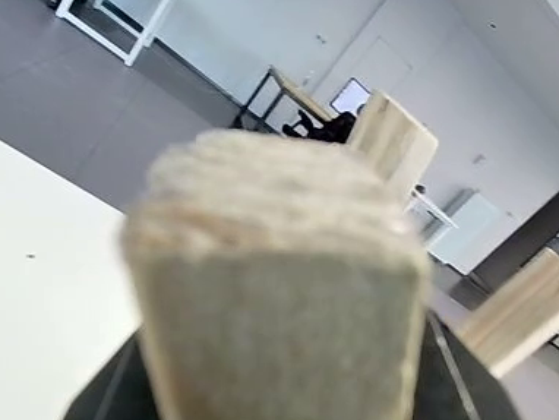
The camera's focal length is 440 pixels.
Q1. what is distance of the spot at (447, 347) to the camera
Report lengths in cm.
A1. 6.4cm

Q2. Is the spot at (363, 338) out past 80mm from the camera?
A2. No

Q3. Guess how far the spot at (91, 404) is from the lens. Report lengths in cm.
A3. 5.7cm

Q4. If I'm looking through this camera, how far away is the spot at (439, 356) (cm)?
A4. 6.3cm

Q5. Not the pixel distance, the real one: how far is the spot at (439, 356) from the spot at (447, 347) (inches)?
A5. 0.1in

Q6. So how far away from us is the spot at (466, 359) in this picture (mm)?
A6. 64mm

